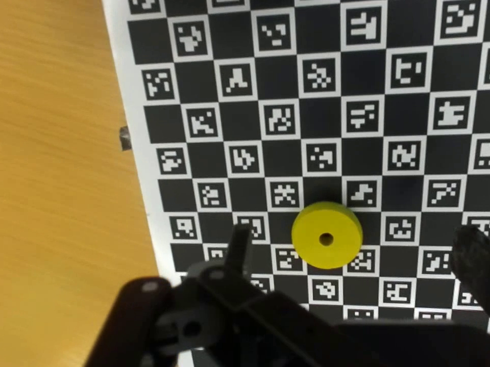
Prompt: is the yellow disc at (327, 231) thinner than 6 cm across
Response: yep

Prompt: The checkered board at (359, 103) — depth?
Response: The range from the camera to the checkered board at (359, 103) is 17.5 cm.

Prompt: How far away does the yellow disc at (327, 231) sit from the point where this was shot?
Response: The yellow disc at (327, 231) appears at a camera distance of 19.0 cm.

